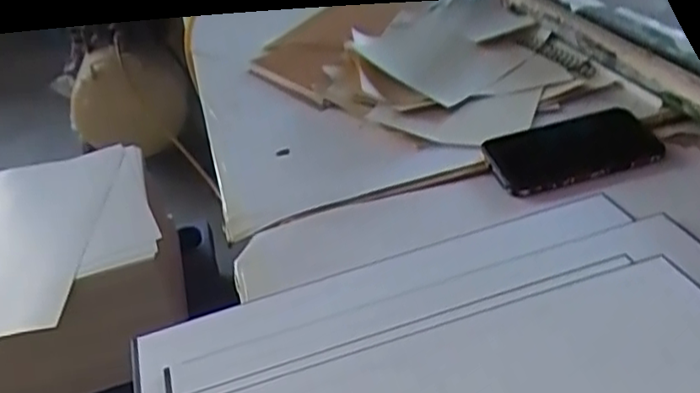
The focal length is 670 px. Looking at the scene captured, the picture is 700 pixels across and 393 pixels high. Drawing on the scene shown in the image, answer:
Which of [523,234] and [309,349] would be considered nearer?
[309,349]

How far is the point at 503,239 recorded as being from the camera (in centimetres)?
51.4

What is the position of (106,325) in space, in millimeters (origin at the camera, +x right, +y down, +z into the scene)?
(-384, 204, 1064)

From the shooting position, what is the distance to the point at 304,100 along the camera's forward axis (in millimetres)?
815

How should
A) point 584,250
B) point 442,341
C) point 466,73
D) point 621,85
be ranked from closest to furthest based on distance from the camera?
point 442,341, point 584,250, point 621,85, point 466,73

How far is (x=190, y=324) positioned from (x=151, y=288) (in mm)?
650

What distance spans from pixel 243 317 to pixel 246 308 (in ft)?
0.04

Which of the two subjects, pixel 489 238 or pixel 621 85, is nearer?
pixel 489 238

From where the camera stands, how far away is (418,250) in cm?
52.2

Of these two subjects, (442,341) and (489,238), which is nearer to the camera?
(442,341)

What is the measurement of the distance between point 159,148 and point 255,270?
5.232 ft

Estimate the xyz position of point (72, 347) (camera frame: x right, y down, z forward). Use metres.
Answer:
(-0.438, 0.238, 1.062)

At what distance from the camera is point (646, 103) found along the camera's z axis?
26.26 inches

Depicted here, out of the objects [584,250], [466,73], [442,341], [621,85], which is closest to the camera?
[442,341]

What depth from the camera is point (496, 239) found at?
1.690 feet

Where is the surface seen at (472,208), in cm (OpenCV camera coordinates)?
(10.2, 1.0, 55.9)

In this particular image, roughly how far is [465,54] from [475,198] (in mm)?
270

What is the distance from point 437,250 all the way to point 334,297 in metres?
0.09

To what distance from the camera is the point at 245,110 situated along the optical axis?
2.482 feet

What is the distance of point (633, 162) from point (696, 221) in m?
0.08

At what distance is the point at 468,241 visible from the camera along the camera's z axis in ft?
1.71

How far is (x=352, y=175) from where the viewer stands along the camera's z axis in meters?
0.67

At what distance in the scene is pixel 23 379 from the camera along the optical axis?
44.25 inches
